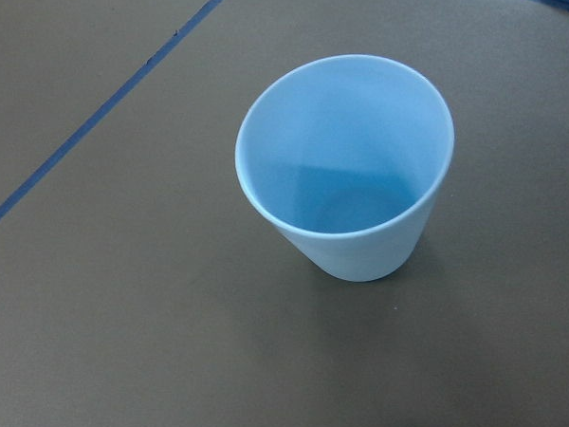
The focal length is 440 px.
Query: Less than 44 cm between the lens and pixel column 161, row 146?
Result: yes
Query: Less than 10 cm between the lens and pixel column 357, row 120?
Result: no
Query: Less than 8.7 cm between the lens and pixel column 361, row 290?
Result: no
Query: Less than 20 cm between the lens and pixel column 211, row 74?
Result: no
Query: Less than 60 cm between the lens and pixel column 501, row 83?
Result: yes
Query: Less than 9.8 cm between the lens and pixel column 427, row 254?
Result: no
